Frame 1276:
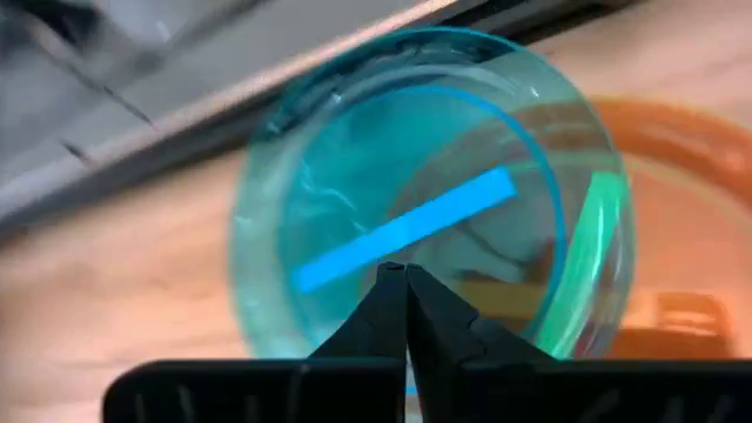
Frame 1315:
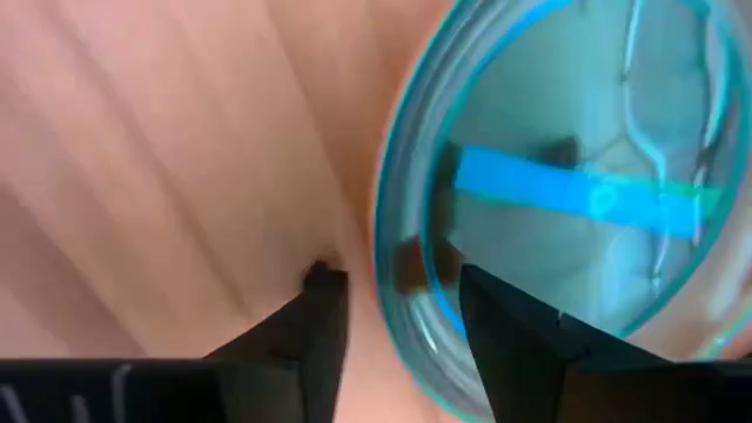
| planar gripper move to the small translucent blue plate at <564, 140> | 0.046 m right and 0.036 m up |
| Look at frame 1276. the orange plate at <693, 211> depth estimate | 0.134 m |
